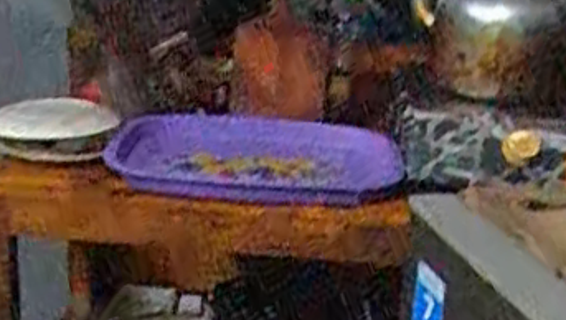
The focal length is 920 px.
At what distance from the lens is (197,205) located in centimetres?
127.4

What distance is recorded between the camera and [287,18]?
1684 mm

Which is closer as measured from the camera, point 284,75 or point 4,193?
point 4,193

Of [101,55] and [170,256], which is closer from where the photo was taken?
[170,256]

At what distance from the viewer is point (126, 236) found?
4.401 ft

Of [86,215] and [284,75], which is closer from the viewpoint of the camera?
[86,215]

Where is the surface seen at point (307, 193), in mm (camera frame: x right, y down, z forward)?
(34, 46, 1262)

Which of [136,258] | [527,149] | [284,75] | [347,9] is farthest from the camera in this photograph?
[284,75]

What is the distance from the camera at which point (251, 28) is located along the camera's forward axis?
1623 millimetres

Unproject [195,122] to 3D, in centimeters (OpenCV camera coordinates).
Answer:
(-13.5, -5.7, 141.0)

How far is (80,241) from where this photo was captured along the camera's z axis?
132.4 centimetres

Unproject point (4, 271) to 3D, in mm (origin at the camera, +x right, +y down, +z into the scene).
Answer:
(-428, 171, 1398)

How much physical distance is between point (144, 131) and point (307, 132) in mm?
261

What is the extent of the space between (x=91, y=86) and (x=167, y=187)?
66.0 cm

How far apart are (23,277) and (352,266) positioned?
0.506 meters

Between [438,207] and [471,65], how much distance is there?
500mm

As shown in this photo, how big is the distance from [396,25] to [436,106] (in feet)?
1.248

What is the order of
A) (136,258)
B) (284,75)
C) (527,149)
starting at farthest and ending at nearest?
(284,75), (136,258), (527,149)

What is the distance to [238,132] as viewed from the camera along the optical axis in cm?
144.7

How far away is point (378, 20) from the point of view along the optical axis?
5.487 ft

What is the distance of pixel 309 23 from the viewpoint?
173.4cm

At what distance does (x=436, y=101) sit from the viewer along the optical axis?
1359 millimetres

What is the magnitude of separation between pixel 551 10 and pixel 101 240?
0.766 metres
